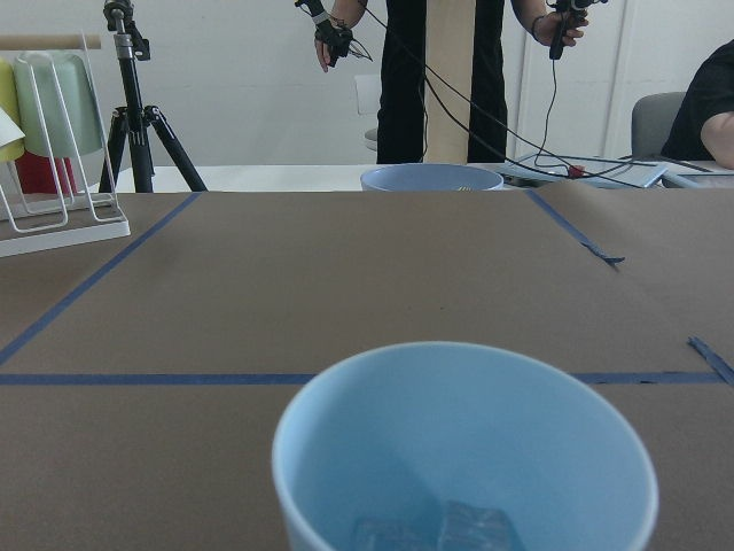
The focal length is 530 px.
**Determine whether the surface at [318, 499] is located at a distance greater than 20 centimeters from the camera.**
No

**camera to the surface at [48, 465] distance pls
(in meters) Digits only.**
0.228

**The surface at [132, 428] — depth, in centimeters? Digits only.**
24.9

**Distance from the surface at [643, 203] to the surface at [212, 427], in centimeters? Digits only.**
52.8

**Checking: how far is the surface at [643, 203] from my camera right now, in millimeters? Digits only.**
587

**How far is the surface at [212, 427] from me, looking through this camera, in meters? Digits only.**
0.250

